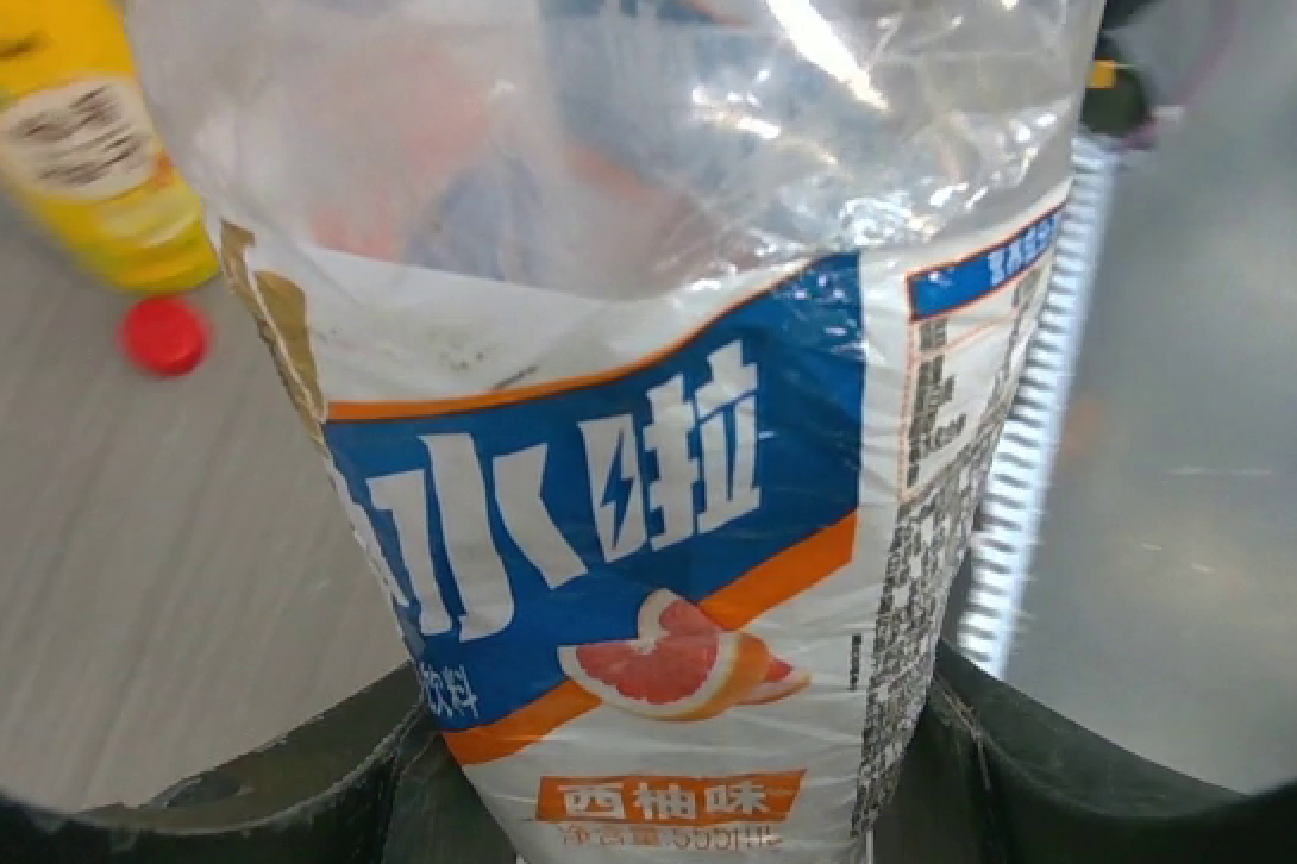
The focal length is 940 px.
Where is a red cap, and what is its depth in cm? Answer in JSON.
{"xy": [167, 336], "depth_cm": 37.4}
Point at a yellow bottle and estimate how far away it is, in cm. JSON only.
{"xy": [72, 122], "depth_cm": 27.6}
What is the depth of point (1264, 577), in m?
0.484
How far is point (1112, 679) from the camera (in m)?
0.454
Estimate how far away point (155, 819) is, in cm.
5.8
